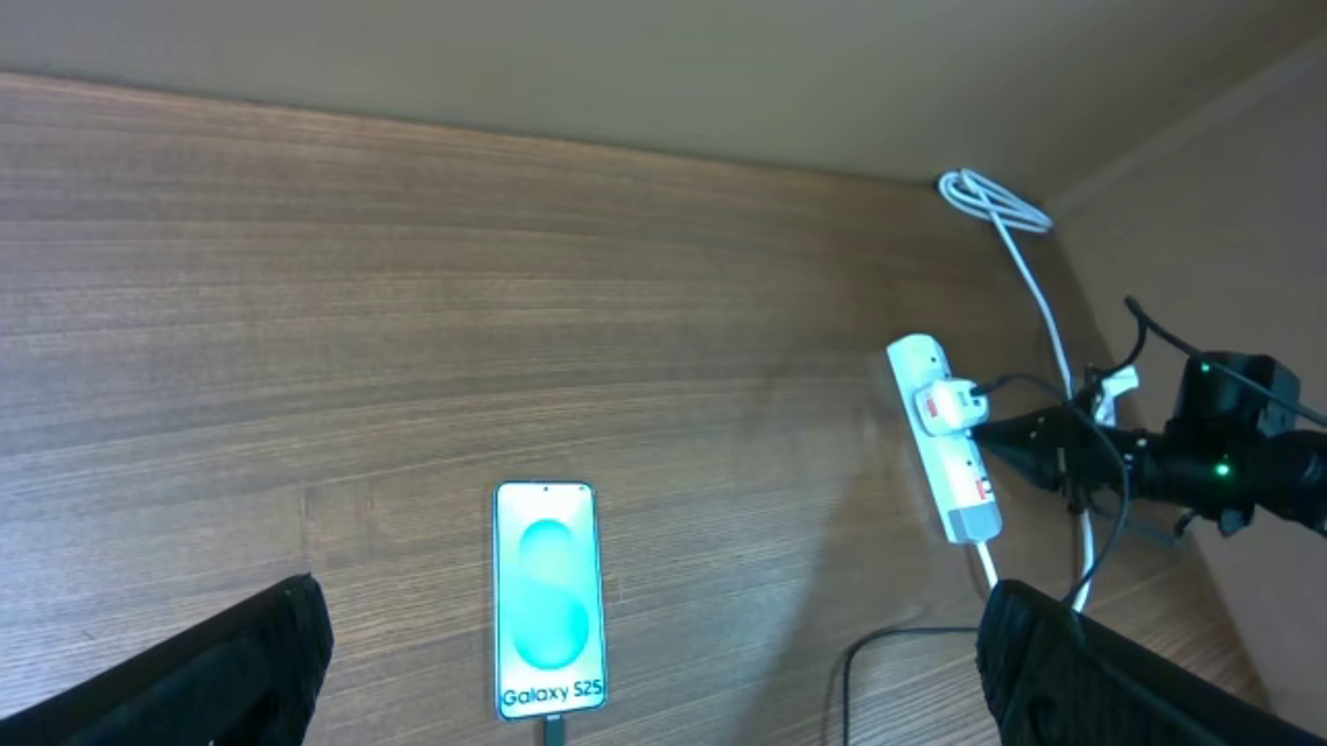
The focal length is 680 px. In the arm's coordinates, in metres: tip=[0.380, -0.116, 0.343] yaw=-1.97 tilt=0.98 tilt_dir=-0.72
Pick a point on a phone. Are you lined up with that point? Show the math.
Phone: at (550, 649)
Where the gripper would land, going straight down: (394, 670)
Error right in the picture ≈ 0.091 m
Error up in the picture ≈ 0.016 m
Picture right, in the arm's axes = (cos(yaw), sin(yaw)) = (cos(-1.97), sin(-1.97)) = (-0.389, -0.921)
Picture up, in the arm's axes = (-sin(yaw), cos(yaw)) = (0.921, -0.389)
Move = error right × picture right + error up × picture up = 0.091 × (-0.389, -0.921) + 0.016 × (0.921, -0.389) = (-0.021, -0.090) m
Target = tip + move = (0.380, -0.116) + (-0.021, -0.090) = (0.359, -0.206) m
Distance to move = √((-0.021)² + (-0.090)²) = 0.092 m
Lined up (within 0.02 m)? 0.092 ≥ 0.02, so no
